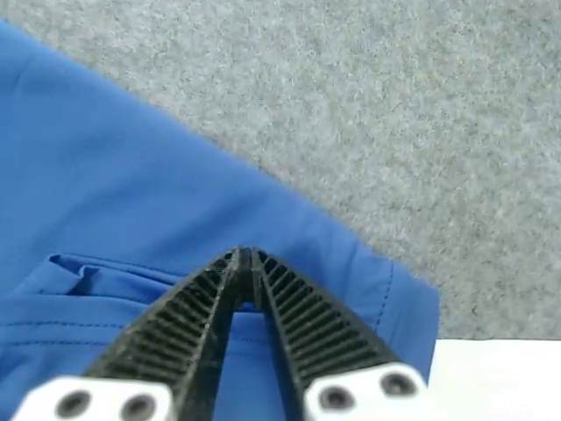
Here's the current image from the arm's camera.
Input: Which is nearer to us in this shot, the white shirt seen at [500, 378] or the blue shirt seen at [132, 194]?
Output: blue shirt
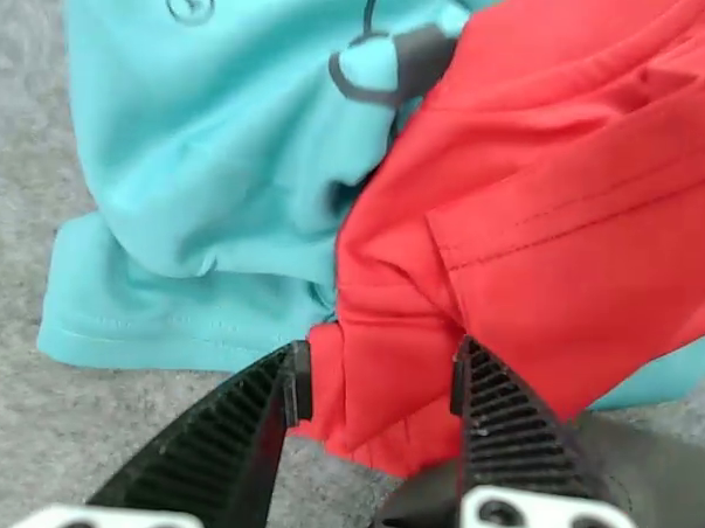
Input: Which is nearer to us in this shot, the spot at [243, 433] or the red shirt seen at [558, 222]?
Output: spot at [243, 433]
